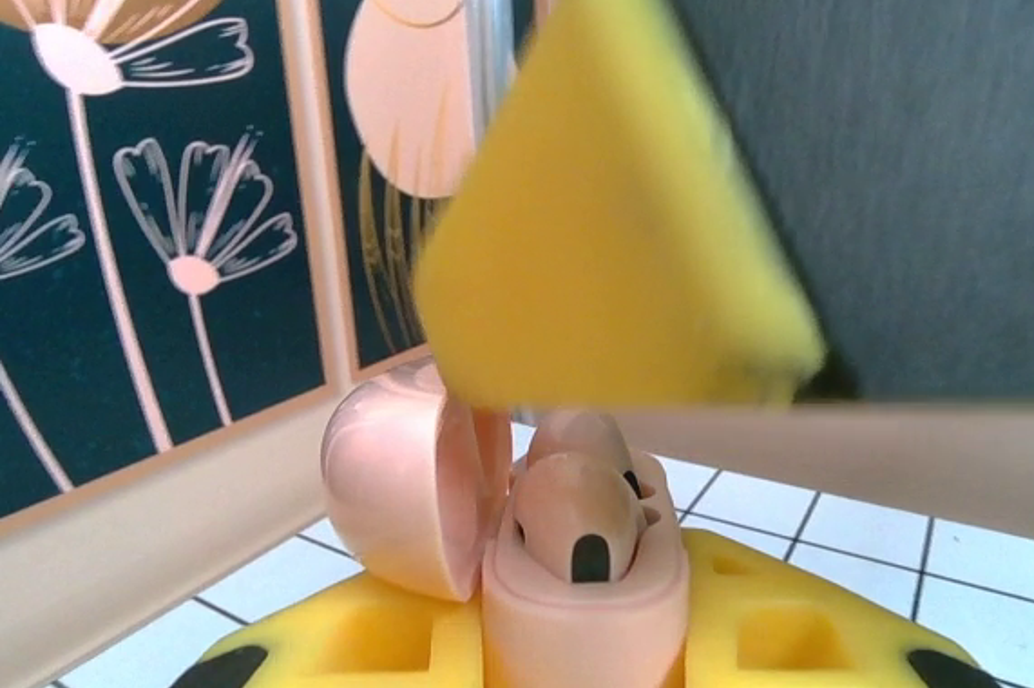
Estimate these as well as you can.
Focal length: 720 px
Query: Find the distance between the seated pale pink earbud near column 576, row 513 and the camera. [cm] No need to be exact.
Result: approx. 7 cm
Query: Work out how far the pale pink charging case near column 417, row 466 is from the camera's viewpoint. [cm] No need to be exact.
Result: approx. 7 cm
